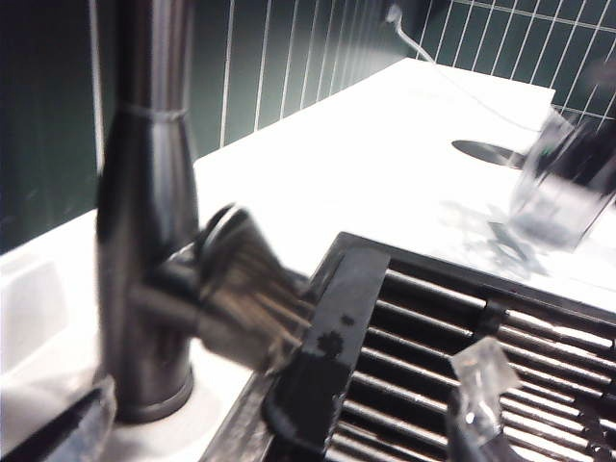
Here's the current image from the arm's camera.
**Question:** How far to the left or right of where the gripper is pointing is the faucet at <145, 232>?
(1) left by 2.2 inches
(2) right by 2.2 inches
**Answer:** 1

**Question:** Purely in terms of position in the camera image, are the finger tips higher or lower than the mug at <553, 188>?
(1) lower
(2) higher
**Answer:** 1

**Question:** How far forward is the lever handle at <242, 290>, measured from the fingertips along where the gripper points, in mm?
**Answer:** 24 millimetres

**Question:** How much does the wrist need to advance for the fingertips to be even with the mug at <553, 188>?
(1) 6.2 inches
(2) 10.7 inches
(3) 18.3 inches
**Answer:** 2

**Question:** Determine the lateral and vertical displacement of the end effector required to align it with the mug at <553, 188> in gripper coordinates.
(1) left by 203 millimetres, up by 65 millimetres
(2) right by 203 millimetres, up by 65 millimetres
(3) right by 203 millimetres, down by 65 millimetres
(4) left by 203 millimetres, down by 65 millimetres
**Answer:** 3

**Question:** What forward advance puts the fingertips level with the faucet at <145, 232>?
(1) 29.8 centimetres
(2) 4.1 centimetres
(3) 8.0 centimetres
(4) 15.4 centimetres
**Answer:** 3

